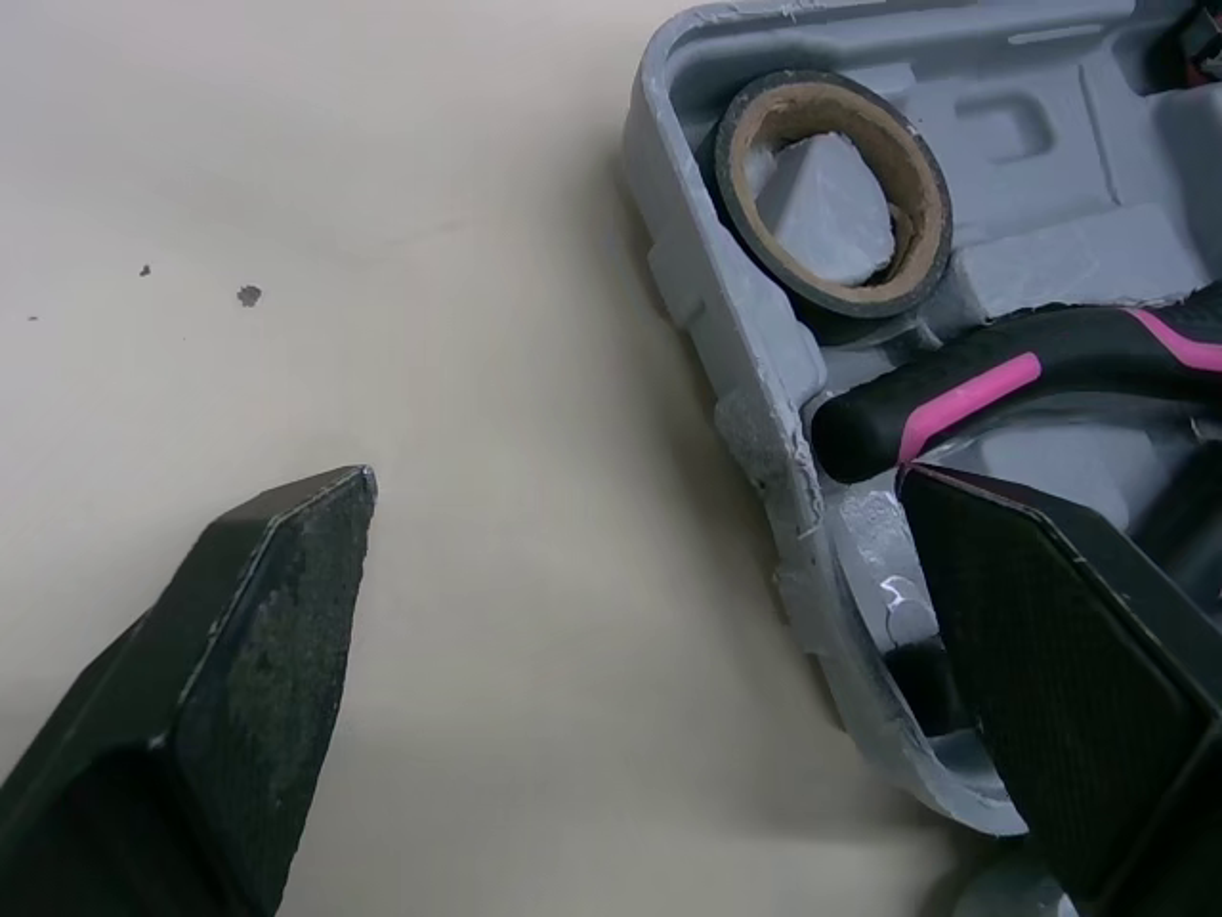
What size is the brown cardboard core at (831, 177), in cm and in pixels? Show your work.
True size ≈ 3.6 cm
Edge pixels: (786, 87), (892, 298)
Size in pixels = √((892 − 786)² + (298 − 87)²) = 236 px
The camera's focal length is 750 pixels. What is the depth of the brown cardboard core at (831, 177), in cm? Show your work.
Depth = focal length × true size ÷ size in pixels = 750 × 3.6 ÷ 236 = 11.4 cm
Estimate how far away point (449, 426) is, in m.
0.103
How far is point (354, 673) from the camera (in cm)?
9.2
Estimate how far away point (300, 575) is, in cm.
7.4
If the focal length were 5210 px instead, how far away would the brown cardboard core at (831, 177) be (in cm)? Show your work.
Depth = focal length × true size ÷ size in pixels = 5210 × 3.6 ÷ 236 = 79.5 cm
